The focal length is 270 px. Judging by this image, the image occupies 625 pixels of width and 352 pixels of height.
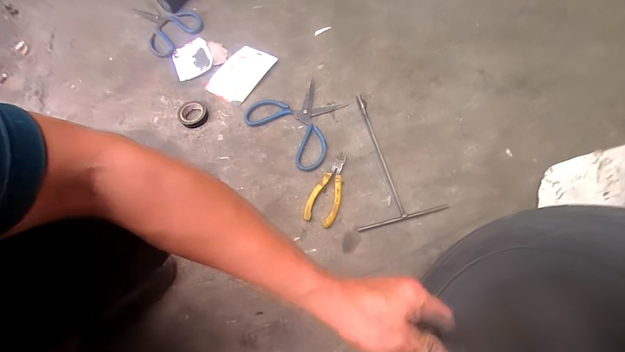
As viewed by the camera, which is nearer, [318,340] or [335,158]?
[318,340]

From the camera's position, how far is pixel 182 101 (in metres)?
0.649

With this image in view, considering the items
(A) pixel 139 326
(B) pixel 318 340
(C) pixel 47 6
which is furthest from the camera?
(C) pixel 47 6

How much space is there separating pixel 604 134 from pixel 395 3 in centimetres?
53.9

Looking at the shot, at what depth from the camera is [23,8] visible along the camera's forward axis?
976mm

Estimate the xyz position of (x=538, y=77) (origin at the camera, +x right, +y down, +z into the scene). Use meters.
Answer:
(0.514, -0.223, 0.612)

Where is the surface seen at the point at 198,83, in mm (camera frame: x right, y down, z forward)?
(-280, -226, 659)

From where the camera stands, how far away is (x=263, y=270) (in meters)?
0.223

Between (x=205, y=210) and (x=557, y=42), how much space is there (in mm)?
859

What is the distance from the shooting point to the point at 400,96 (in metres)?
0.601

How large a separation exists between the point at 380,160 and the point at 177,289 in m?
0.458

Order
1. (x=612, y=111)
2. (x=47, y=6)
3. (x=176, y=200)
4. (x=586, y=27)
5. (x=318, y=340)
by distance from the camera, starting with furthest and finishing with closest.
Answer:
(x=47, y=6) → (x=586, y=27) → (x=612, y=111) → (x=318, y=340) → (x=176, y=200)

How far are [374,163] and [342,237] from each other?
162 mm

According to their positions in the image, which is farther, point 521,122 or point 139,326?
point 521,122

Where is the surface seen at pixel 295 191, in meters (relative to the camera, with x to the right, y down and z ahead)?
(-0.034, 0.030, 0.540)

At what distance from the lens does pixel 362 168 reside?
21.27 inches

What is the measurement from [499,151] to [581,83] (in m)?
0.270

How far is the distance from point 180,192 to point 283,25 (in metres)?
0.640

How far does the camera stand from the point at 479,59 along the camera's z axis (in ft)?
2.035

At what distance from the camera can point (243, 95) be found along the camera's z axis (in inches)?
25.89

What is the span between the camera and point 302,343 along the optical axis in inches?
17.80

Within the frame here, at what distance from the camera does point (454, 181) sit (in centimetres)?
52.7

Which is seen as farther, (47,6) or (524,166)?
(47,6)
